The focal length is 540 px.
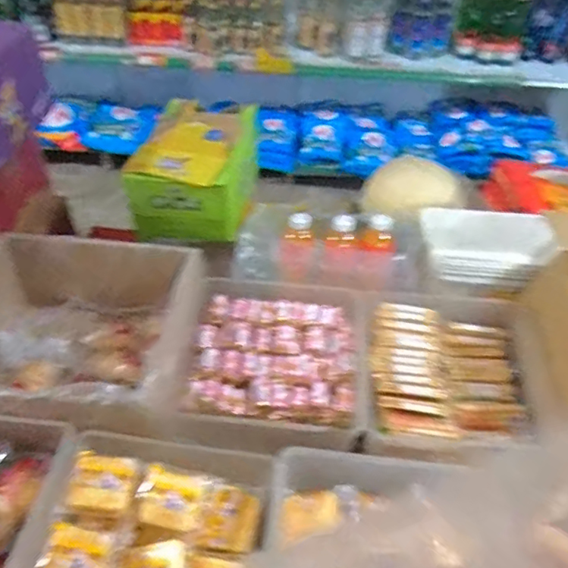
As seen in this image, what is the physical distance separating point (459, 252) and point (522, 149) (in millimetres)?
1395

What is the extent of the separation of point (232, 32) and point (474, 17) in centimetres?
91.6

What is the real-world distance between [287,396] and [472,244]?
0.536 meters

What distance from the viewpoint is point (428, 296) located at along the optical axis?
1045 mm

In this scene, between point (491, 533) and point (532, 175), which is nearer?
point (491, 533)

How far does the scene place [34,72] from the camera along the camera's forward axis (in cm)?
111.3

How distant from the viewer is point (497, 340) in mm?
975

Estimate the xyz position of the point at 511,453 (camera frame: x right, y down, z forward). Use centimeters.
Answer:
(32.4, 24.1, 78.4)

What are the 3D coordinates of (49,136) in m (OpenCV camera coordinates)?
(-0.949, -0.599, 2.147)

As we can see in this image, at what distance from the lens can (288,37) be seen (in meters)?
2.109

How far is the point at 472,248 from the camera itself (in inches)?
44.81

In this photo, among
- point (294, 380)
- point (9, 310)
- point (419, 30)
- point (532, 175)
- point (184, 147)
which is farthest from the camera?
point (419, 30)

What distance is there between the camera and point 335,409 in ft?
2.812

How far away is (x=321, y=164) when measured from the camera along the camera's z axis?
236.9 centimetres

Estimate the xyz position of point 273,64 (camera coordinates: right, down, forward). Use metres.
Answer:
(-0.044, -0.888, 2.172)

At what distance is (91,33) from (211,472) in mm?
1917

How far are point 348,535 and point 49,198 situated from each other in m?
1.054

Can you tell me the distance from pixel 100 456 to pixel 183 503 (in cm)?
14.1

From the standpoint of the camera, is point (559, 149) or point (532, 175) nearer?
point (532, 175)

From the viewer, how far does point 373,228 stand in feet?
3.368

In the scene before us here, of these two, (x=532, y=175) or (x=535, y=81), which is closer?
(x=532, y=175)

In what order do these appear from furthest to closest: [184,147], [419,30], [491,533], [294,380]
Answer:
[419,30], [184,147], [294,380], [491,533]

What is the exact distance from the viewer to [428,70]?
220.2cm
